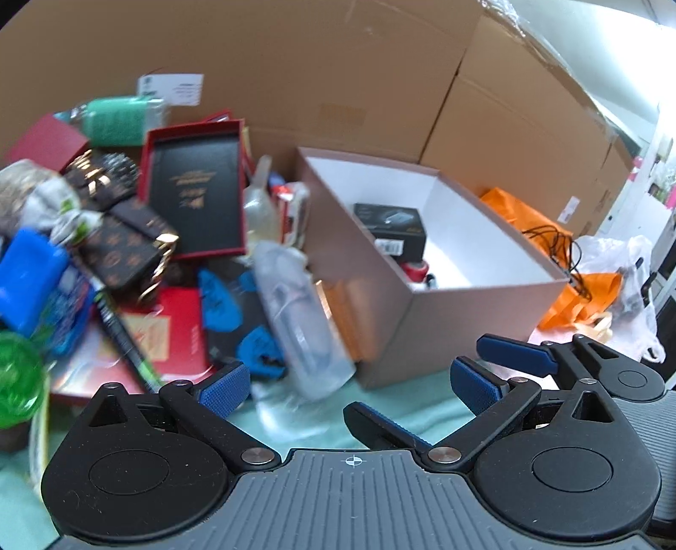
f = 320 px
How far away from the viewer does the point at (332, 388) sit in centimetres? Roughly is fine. About 23 cm.
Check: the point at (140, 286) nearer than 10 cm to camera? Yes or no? no
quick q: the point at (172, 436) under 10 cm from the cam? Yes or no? yes
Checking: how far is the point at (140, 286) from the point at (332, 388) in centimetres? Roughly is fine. That's roughly 16 cm.
